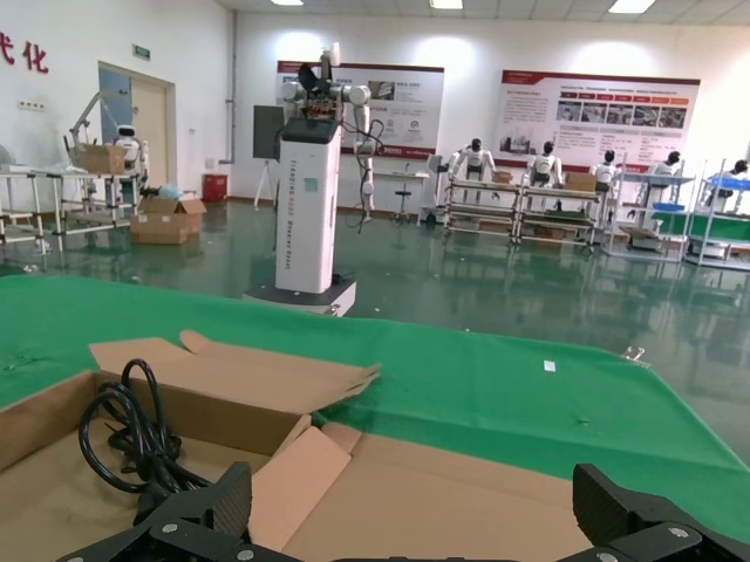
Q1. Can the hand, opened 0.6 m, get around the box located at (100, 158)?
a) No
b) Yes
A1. b

